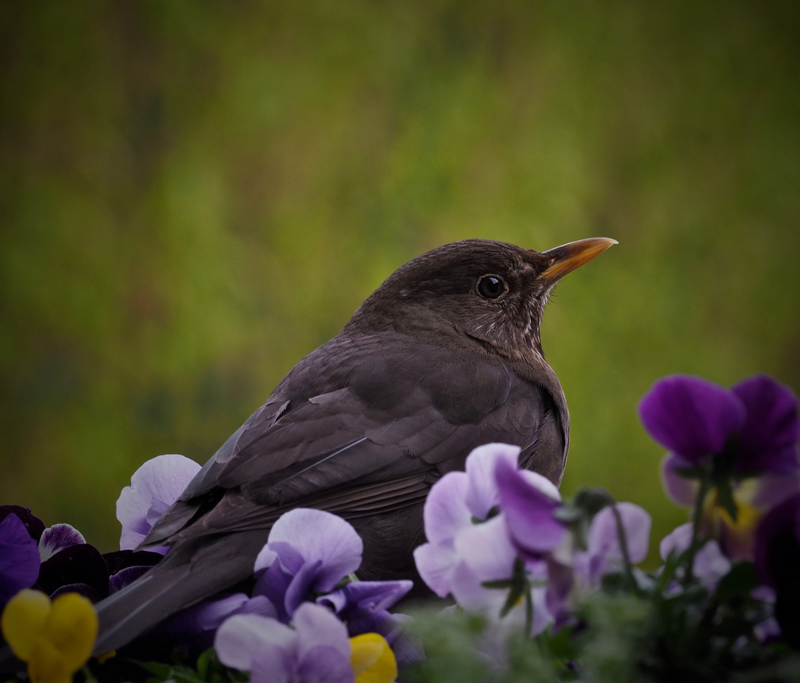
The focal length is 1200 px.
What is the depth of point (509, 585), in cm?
24.3
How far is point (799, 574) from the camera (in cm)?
23.3
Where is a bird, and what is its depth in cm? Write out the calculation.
Position in the image: (374, 425)
Opposite edges: (94, 649), (615, 241)
Span in pixels = sqrt((615 - 94)^2 + (649 - 241)^2) = 662 px
Physical span: about 21.7 cm
Distance = focal length * physical span / span in pixels = 1200 * 21.7 / 662 = 39.3 cm
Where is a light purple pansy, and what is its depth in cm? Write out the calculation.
Position in the image: (461, 525)
Opposite edges: (444, 596), (489, 444)
Span in pixels = sqrt((489 - 444)^2 + (596 - 444)^2) = 159 px
Physical span: about 3.5 cm
Distance = focal length * physical span / span in pixels = 1200 * 3.5 / 159 = 26.4 cm
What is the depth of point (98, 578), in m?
0.309
